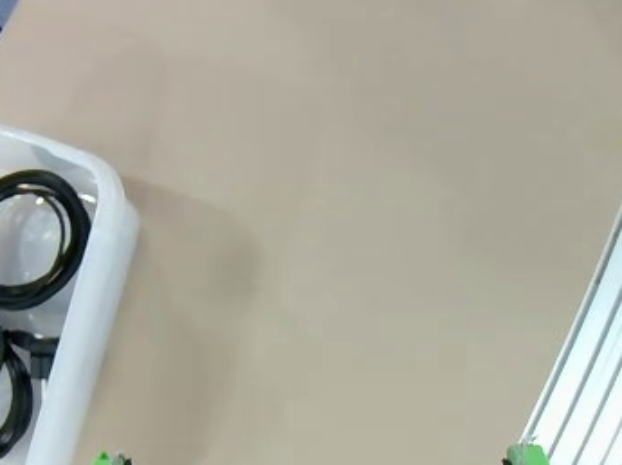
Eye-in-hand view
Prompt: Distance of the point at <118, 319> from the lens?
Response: 54.1 cm.

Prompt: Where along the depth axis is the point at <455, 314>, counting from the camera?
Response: 51.2 cm.

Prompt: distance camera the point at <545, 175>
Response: 51.8 cm.

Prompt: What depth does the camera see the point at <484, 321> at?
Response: 50.9 cm.

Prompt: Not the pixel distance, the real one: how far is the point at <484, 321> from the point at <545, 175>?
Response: 13.2 cm.

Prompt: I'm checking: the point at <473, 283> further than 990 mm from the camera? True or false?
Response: False.

